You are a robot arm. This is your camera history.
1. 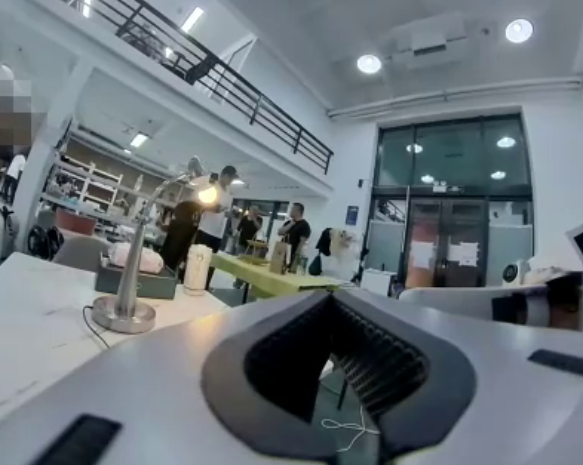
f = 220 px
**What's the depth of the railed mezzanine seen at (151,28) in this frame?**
2.43 metres

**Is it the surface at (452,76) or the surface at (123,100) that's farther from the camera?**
The surface at (452,76)

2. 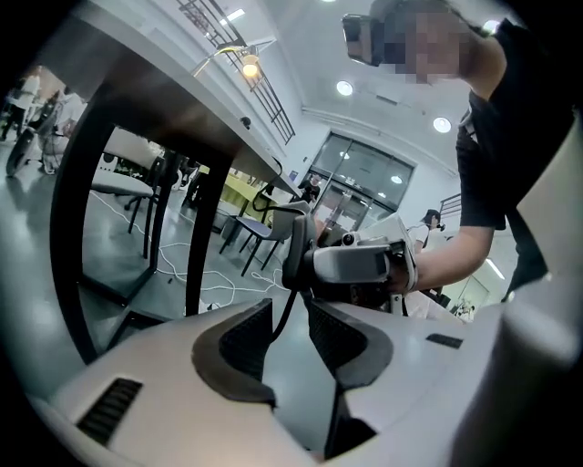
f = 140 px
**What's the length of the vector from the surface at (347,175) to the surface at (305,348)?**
5.04 metres

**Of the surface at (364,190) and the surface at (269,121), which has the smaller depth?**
The surface at (269,121)

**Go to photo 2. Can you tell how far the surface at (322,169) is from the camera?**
4.74 metres

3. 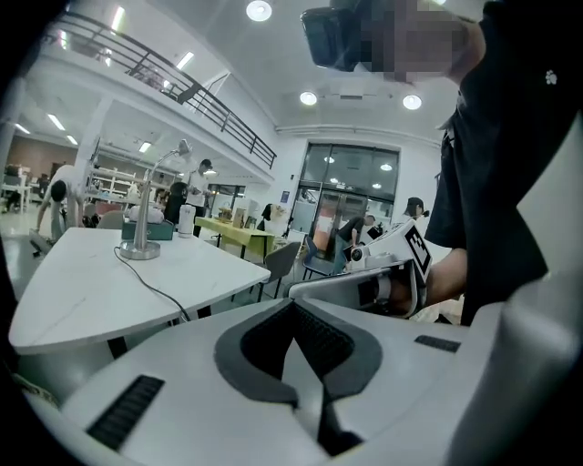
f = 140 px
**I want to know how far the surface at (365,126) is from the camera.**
3.65 metres

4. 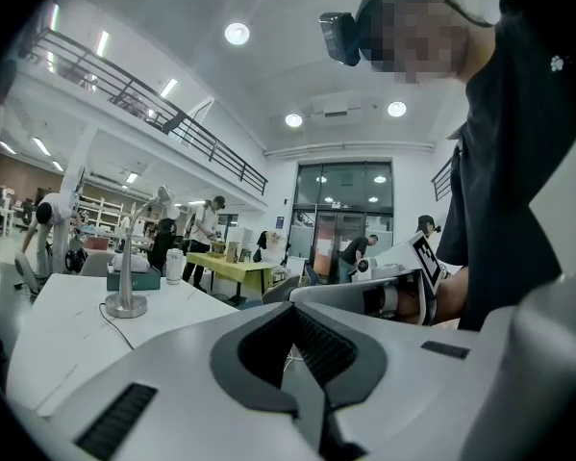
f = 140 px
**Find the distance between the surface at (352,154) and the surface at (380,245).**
3.21 metres

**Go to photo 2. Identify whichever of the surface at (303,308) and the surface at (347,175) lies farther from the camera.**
The surface at (347,175)

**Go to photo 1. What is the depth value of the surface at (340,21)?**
3.38 metres

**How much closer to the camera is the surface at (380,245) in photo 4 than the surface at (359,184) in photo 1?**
1.02 metres

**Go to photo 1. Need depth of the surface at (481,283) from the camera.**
3.30 metres

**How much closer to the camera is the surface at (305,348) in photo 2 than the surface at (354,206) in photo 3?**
3.62 metres

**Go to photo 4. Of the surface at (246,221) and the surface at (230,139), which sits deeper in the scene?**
The surface at (246,221)

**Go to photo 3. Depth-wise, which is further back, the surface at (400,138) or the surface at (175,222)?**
The surface at (400,138)

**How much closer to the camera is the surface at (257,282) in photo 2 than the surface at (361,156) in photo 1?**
3.94 metres

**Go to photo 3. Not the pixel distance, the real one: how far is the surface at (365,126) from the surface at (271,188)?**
4.05 metres

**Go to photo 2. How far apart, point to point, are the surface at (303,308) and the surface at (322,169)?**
4.76 metres

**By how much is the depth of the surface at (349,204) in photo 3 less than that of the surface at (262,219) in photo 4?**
1.03 metres

